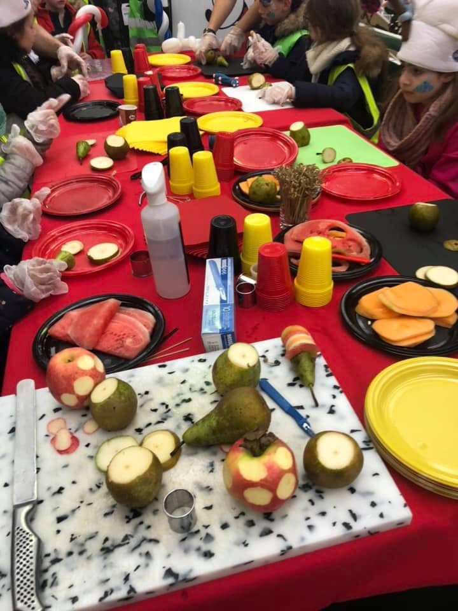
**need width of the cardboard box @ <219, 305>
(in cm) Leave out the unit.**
4.8

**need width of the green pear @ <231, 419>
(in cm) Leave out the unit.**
5.8

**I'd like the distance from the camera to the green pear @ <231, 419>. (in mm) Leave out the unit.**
744

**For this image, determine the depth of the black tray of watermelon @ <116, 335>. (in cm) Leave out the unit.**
95.1

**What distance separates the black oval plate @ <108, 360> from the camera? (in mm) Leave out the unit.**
943

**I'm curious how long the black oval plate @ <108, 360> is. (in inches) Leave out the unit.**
9.0

